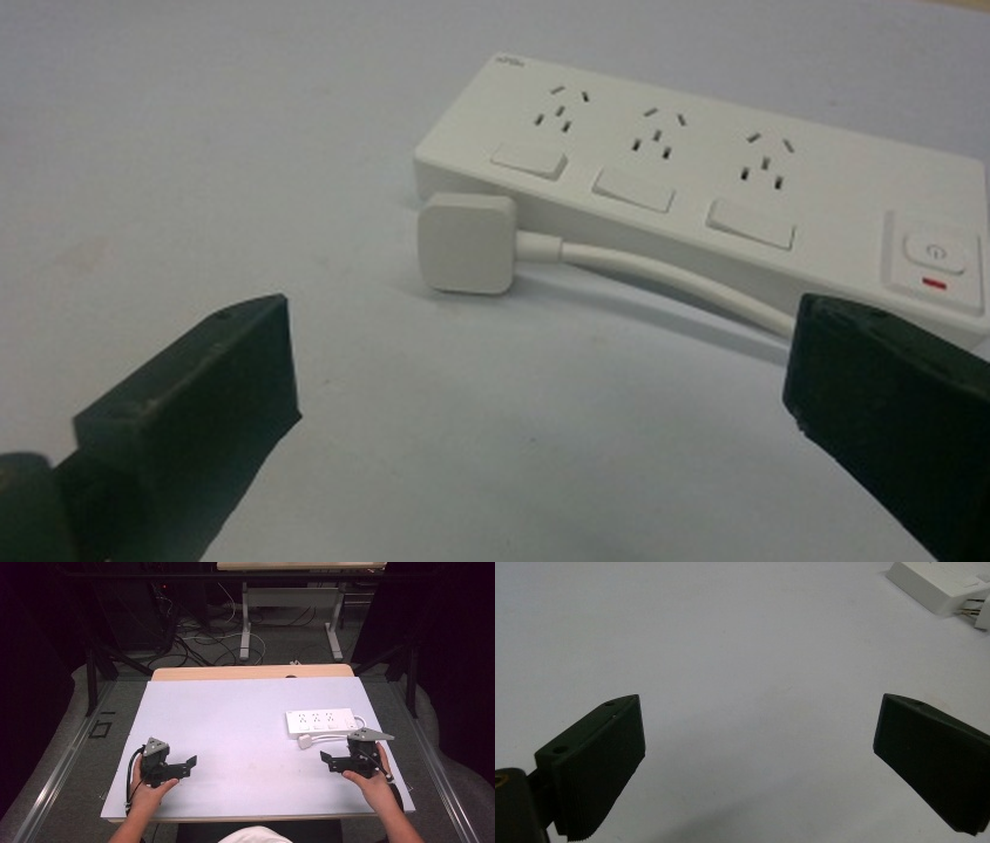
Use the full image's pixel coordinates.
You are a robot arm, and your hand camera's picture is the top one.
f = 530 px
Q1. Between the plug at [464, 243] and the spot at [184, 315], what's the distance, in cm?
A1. Roughly 12.0 centimeters.

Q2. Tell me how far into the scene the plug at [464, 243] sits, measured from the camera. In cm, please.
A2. 19.3 centimeters, roughly.

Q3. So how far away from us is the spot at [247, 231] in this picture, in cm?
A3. Roughly 23.6 centimeters from the viewpoint.

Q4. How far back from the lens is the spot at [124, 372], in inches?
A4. Roughly 7.7 inches from the viewpoint.

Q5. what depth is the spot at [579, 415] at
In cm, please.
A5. Somewhere near 17.9 centimeters.

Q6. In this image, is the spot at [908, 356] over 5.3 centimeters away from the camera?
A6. yes

